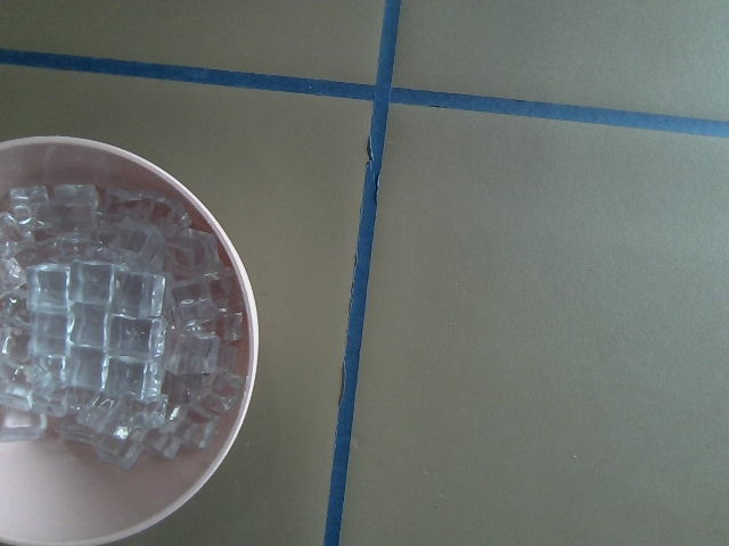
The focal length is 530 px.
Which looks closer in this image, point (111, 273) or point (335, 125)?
point (111, 273)

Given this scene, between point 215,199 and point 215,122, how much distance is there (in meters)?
0.051

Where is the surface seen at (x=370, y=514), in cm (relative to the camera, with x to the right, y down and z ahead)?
(0.3, 16.3, 35.2)

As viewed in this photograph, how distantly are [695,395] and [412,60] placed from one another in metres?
0.288

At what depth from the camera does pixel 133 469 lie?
30.9 centimetres

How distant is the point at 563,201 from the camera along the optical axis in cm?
34.4

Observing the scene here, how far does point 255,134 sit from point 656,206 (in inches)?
10.50

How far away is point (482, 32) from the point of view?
343 millimetres

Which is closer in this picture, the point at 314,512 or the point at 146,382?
the point at 146,382

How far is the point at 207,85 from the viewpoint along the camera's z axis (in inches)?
13.70

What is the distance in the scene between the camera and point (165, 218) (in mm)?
303

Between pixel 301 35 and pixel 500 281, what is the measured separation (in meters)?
0.208

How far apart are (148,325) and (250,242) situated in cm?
8.5

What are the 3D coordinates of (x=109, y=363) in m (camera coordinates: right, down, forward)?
(-0.144, 0.052, 0.297)

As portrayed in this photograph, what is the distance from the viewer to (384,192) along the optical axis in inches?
13.66

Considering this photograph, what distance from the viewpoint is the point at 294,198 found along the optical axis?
34.8cm

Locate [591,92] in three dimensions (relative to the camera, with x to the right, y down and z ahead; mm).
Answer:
(147, -116, 342)

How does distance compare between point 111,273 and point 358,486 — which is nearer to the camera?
point 111,273

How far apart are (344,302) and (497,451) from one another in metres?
0.142

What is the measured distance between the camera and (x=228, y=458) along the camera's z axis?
35.4cm

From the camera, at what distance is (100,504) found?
292mm
